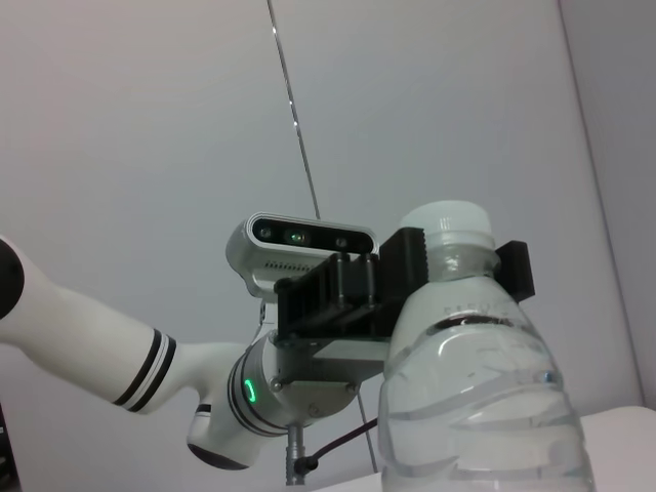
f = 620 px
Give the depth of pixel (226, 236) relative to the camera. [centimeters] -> 74.0
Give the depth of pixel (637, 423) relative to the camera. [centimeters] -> 72.8
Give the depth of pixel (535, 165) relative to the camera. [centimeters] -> 79.8
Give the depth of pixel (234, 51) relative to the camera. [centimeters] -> 73.7
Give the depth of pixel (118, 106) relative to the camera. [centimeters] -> 71.8
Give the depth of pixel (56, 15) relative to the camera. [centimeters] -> 70.6
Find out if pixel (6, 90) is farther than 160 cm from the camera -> no
